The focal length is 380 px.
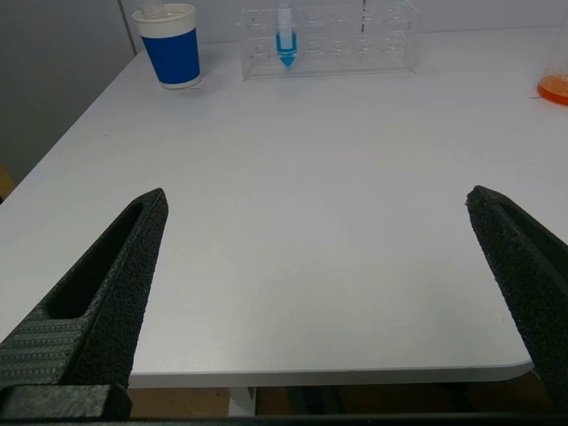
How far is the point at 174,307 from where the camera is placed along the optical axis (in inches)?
10.08

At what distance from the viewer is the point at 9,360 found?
0.220 feet

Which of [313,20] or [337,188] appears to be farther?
[313,20]

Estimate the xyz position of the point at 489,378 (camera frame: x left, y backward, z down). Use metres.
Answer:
(-0.118, -0.216, 0.095)

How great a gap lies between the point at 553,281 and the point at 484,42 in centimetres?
64.3

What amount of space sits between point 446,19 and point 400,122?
1.127ft

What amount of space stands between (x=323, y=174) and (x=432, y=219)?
10.7 centimetres

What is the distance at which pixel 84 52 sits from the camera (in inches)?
30.19

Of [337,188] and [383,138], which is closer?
[337,188]

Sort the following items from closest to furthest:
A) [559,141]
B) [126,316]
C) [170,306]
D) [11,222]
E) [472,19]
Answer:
[126,316] → [170,306] → [11,222] → [559,141] → [472,19]

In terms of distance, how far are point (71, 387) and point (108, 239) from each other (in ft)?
0.140

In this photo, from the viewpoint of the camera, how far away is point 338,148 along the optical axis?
1.266 ft

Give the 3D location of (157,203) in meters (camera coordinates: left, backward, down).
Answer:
(0.038, -0.115, -0.003)

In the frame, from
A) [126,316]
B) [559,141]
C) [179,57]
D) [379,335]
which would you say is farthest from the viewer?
[179,57]

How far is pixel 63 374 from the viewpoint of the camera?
0.065m

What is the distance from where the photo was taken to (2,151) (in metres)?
0.971

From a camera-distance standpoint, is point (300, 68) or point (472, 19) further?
point (472, 19)

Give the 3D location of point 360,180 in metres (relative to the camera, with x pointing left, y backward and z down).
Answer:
(-0.070, -0.344, -0.030)

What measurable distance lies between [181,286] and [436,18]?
62.1 cm

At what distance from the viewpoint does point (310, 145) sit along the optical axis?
0.395 m

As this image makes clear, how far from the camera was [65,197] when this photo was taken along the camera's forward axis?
1.168ft

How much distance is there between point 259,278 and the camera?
0.884 ft

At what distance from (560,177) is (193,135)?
36.2 centimetres
